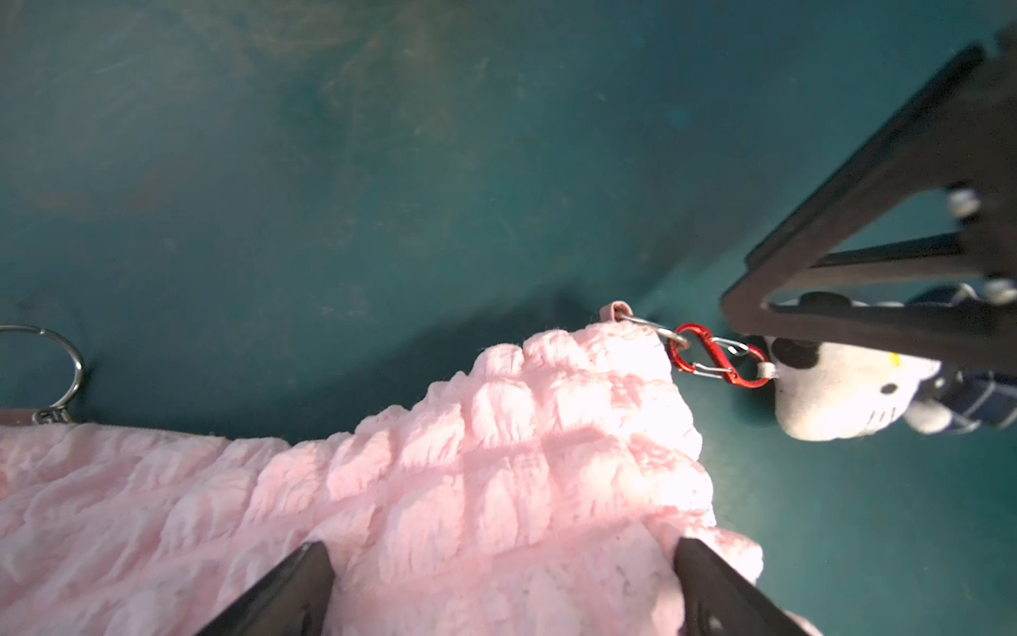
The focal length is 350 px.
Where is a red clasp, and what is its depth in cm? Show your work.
Pixel: (722, 372)
Edges: (714, 377), (724, 338)
Span in pixels = sqrt((724 - 714)^2 + (377 - 338)^2) = 40 px
True span: about 2.0 cm
Depth = focal length * true span / span in pixels = 350 * 2.0 / 40 = 17.5 cm
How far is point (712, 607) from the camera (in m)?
0.074
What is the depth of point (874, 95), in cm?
20.4
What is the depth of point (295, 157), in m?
0.174
